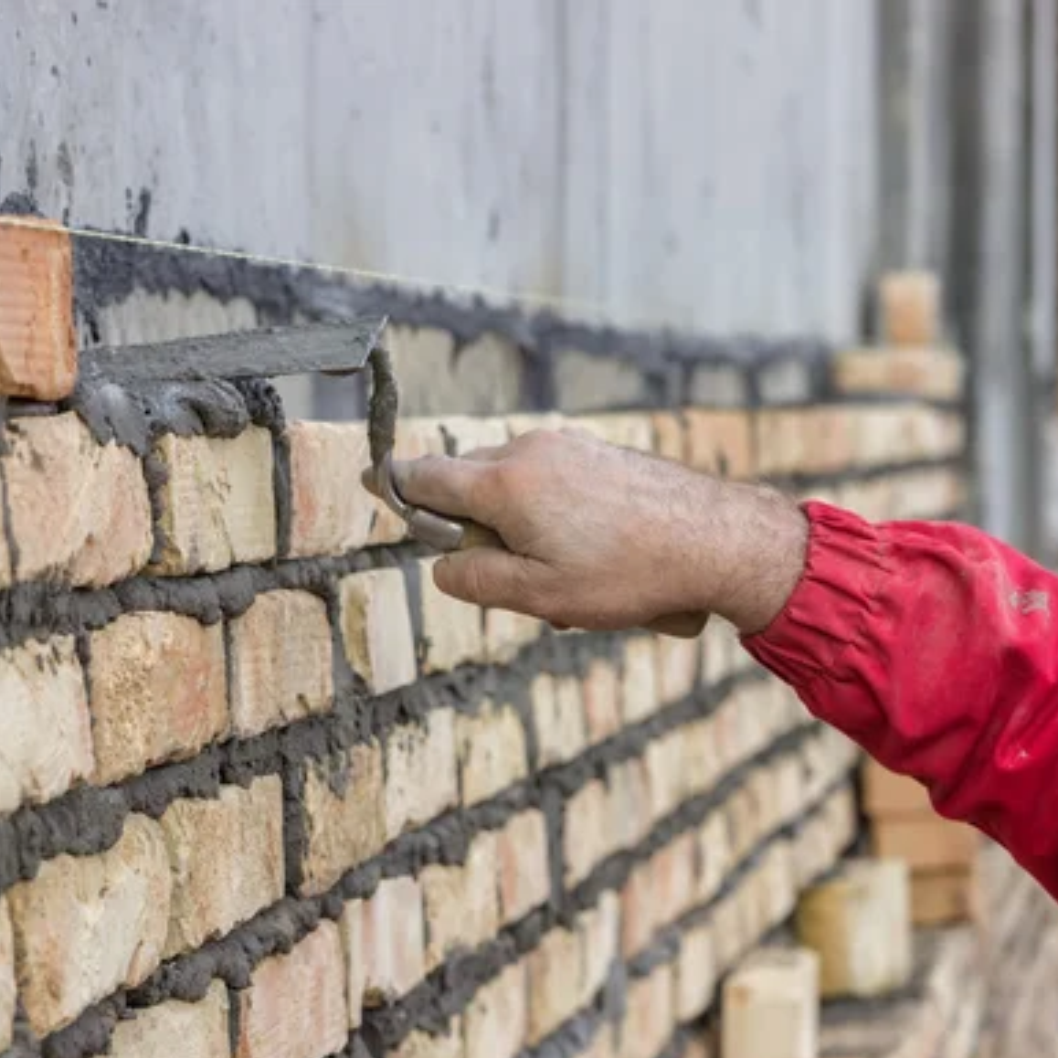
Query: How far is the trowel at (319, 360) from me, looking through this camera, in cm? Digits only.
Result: 151.6
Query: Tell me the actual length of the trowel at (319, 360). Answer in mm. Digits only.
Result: 289
